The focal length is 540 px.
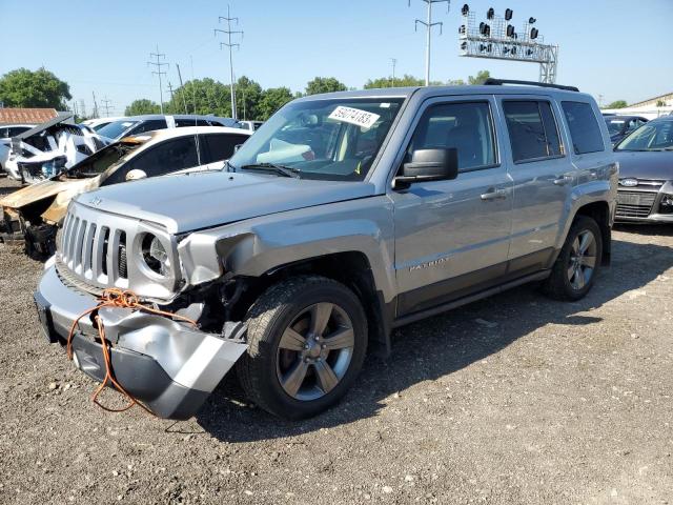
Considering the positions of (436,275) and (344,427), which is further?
(436,275)

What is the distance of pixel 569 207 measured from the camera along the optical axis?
4.79 m

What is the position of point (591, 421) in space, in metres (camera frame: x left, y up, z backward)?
(-1.50, -0.99, -3.19)

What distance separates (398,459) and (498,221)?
2.02m

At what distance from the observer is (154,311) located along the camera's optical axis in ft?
8.81

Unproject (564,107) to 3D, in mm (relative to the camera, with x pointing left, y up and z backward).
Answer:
(-2049, 1301, -4879)

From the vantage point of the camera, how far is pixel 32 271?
6.21 m

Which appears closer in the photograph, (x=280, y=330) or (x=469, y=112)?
(x=280, y=330)

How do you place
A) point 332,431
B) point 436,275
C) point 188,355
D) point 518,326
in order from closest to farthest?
1. point 188,355
2. point 332,431
3. point 436,275
4. point 518,326

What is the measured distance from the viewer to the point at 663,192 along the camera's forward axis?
7711 mm

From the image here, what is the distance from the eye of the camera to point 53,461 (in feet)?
9.28

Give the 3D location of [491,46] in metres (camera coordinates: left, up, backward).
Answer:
(-11.62, 15.40, -40.59)

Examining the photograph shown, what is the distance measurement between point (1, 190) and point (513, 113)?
44.9ft

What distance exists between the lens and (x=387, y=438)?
302 centimetres

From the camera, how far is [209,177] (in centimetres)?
370

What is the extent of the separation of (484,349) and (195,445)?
2284 millimetres

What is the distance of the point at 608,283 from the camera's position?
5930 mm

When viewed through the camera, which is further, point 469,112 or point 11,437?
point 469,112

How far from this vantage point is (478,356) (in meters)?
4.06

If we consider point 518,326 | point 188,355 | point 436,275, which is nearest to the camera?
point 188,355

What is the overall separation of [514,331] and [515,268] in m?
0.53

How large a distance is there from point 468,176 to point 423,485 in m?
2.14

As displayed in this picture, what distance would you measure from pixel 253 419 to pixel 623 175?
7.19 meters
